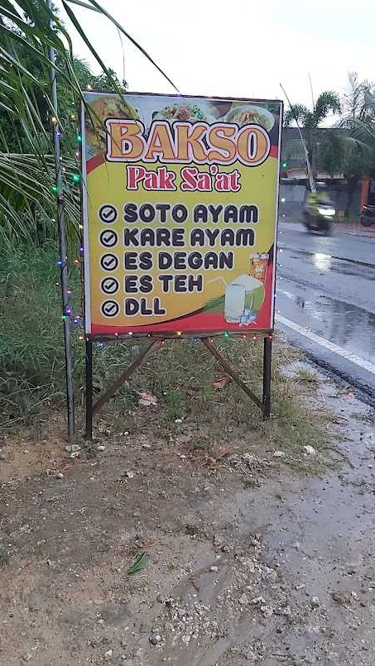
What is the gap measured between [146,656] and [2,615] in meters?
0.59

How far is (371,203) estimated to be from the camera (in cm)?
2688

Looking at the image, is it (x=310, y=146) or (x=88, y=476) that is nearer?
(x=88, y=476)

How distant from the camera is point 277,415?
12.6 feet

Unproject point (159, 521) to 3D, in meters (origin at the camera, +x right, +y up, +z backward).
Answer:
(-0.14, -0.91, -2.71)

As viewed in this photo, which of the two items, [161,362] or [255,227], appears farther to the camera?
[161,362]

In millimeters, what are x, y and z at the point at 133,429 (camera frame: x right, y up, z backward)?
(-346, -622, -3597)

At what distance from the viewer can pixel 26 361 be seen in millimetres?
3886

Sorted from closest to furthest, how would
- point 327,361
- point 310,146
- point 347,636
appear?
point 347,636 → point 327,361 → point 310,146

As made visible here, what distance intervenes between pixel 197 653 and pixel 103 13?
199 centimetres

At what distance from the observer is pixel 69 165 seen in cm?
314

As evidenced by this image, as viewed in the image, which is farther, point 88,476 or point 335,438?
point 335,438

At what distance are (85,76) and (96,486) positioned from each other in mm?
4174

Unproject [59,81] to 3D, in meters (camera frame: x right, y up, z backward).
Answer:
(-0.81, 1.60, -3.49)

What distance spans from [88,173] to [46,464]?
1.65 metres

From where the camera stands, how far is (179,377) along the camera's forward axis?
4.24 m

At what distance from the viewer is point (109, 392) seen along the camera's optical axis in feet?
11.2

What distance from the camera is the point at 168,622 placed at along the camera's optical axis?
2.12m

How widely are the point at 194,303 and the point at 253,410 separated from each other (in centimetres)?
92

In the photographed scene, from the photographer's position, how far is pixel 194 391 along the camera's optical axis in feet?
13.5

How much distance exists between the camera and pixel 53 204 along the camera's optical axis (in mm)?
2551

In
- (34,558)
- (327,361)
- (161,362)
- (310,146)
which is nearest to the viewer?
(34,558)

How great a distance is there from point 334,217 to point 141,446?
2668 centimetres
